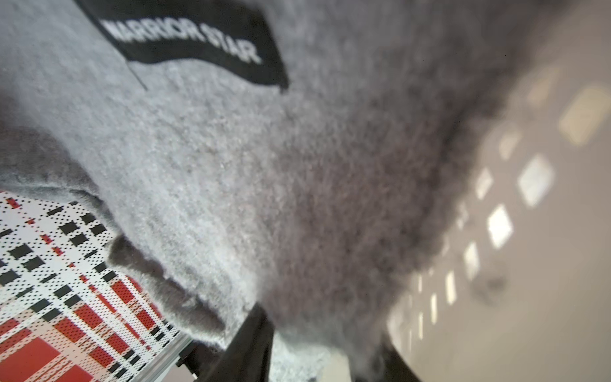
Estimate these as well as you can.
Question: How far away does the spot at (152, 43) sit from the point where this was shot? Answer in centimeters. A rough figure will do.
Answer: 6 cm.

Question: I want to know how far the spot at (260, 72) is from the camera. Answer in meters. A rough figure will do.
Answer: 0.05 m.

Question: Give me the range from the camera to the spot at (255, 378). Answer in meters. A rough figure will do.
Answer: 0.07 m.

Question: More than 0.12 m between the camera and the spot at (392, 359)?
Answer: No.

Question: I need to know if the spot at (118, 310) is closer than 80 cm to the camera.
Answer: Yes.

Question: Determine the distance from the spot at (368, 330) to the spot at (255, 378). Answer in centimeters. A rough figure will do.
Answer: 4 cm.

